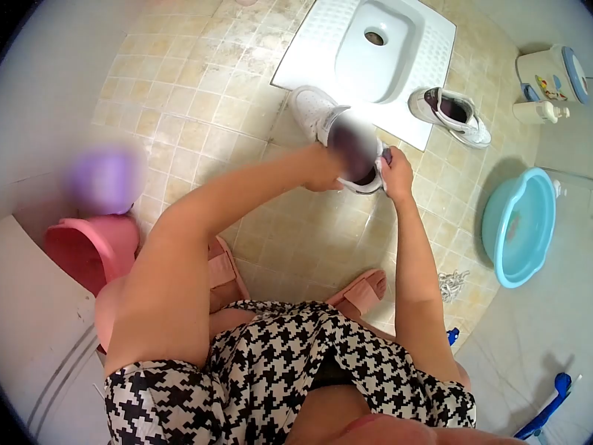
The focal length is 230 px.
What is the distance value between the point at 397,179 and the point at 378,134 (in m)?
0.160

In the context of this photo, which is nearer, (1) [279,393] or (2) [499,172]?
(1) [279,393]

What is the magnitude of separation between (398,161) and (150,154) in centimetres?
59.1

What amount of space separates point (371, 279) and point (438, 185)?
1.068 feet

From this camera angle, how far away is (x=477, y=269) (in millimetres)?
611

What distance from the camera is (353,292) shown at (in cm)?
56.2

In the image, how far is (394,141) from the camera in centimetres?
50.8

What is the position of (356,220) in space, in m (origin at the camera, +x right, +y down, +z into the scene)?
(0.152, -0.005, 0.560)

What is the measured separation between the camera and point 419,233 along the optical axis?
0.364 meters

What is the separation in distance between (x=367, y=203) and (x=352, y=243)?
0.362 ft

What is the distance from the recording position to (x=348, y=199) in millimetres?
550

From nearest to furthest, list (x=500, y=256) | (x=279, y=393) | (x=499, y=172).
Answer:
(x=279, y=393)
(x=500, y=256)
(x=499, y=172)

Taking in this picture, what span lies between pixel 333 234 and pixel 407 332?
0.328 metres

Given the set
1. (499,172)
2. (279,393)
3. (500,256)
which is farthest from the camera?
(499,172)

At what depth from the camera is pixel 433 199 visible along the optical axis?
0.546 metres

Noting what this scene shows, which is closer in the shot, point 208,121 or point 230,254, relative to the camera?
point 208,121

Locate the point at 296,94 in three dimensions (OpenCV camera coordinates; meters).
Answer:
(-0.004, -0.270, 0.426)

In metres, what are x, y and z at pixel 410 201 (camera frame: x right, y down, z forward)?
(0.214, -0.040, 0.391)

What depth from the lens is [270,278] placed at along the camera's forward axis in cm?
59.3

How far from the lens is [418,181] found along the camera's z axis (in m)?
0.537

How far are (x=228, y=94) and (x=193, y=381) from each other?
547mm

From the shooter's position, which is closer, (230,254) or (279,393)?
(279,393)

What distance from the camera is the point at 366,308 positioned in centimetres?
56.9
